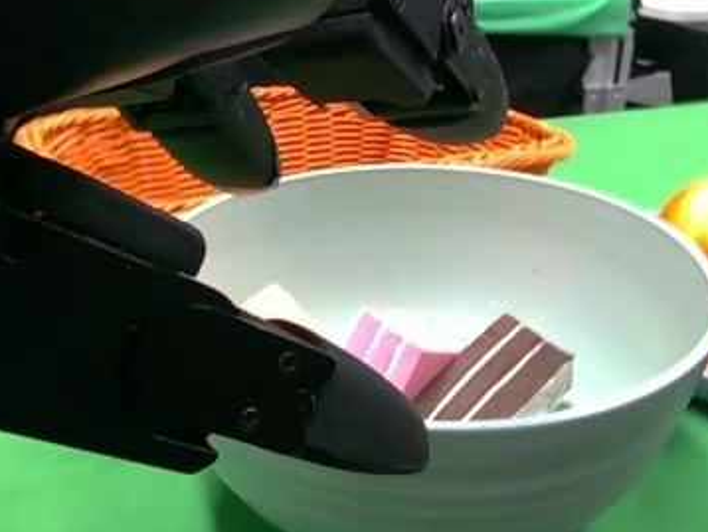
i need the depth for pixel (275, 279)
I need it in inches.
14.2in or so.
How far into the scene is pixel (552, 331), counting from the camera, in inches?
Its depth is about 13.6in.
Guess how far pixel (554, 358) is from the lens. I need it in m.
About 0.304m from the camera.
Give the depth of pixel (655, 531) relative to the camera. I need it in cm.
28.7cm.
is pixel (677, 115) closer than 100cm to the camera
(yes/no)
Yes.
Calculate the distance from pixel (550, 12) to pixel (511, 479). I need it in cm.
Around 99.4cm, point to point.
